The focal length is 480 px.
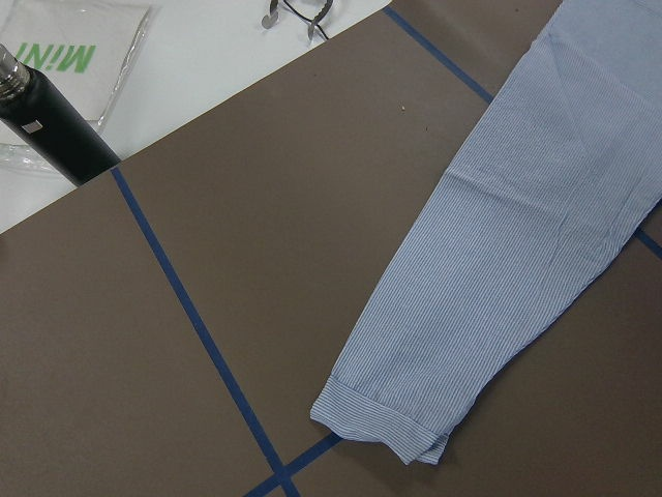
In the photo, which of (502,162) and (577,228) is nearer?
(577,228)

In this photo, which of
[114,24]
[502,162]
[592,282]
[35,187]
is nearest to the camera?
[592,282]

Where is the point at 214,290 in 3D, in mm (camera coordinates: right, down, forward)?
(-120, 40, 492)

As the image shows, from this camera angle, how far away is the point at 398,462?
40.7cm

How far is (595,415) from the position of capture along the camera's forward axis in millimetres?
402

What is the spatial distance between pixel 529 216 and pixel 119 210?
44.3 cm

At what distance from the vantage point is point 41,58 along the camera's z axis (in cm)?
81.6

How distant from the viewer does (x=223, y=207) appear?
53.1cm

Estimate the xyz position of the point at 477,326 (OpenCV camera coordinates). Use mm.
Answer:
(135, 69, 444)

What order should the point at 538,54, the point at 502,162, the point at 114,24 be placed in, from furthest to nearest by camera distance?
the point at 114,24, the point at 538,54, the point at 502,162

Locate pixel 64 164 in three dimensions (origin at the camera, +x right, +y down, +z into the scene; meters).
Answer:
(-0.337, -0.110, 0.606)

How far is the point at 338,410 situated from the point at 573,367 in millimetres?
209

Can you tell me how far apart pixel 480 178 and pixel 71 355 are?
45.4cm

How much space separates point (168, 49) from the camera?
792mm

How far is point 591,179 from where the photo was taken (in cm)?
49.0

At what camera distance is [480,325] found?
0.444 metres

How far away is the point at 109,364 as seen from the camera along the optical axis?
1.552ft

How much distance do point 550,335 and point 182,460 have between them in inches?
13.70

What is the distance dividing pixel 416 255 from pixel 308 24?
1.603 ft

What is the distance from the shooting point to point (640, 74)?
534 mm

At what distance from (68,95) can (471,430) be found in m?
0.765

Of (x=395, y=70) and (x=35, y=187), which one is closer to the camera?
(x=395, y=70)

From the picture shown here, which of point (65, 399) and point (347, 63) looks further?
point (347, 63)
